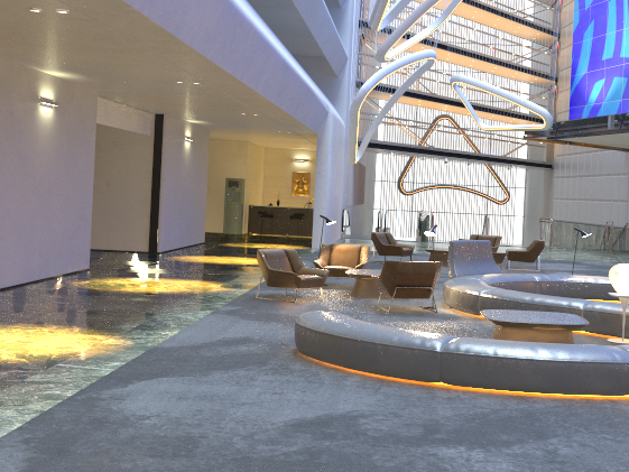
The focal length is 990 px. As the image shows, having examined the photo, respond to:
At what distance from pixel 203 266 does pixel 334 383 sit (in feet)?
42.5

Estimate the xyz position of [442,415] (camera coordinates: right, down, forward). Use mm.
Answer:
(1003, 1405, 7788)

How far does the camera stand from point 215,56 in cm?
1408

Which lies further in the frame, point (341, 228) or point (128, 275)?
point (341, 228)

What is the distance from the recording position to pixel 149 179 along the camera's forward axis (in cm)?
2500

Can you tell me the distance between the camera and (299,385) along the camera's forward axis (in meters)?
8.83

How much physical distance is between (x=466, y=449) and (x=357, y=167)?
129 ft

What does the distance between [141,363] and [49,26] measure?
4373 mm

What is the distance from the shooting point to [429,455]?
21.6ft

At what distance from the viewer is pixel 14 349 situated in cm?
1027

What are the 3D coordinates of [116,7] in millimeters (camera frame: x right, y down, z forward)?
(-1979, -2294, 10102)

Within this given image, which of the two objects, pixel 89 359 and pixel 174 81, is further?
pixel 174 81

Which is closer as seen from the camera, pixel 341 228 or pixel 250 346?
pixel 250 346

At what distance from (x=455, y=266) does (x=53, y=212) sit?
6950 millimetres

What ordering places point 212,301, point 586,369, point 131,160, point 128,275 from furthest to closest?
point 131,160, point 128,275, point 212,301, point 586,369

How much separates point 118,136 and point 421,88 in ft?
77.2

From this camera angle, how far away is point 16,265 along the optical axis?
52.7 ft

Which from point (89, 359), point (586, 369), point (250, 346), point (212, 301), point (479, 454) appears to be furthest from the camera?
point (212, 301)

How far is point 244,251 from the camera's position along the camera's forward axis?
2715cm

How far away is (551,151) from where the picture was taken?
57.1m

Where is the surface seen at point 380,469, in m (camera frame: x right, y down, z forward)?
(0.41, 1.45, 6.23)

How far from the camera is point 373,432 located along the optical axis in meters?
7.18

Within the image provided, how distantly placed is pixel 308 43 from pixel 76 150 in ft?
54.1
